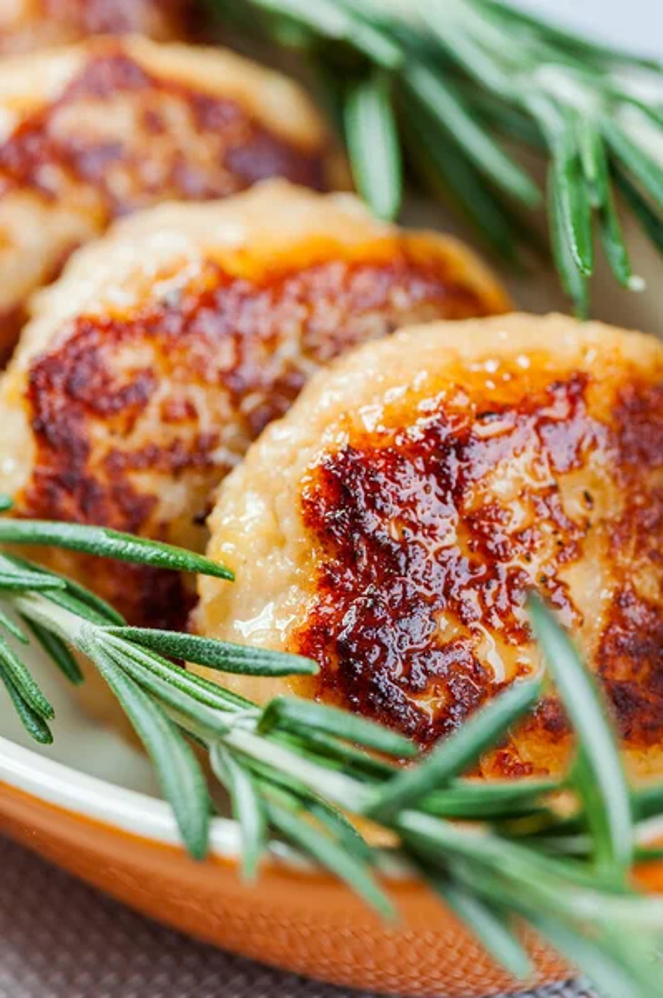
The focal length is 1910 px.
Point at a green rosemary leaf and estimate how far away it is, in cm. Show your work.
Pixel: (592, 746)
Endpoints: (535, 596), (625, 875)
Span in pixels = sqrt((625 - 535)^2 + (875 - 596)^2) = 293 px
Actual span: about 2.8 cm
Distance = focal length * actual span / span in pixels = 1910 * 2.8 / 293 = 18.3 cm
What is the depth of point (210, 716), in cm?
21.2
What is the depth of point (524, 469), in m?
0.25
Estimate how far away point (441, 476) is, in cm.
24.8
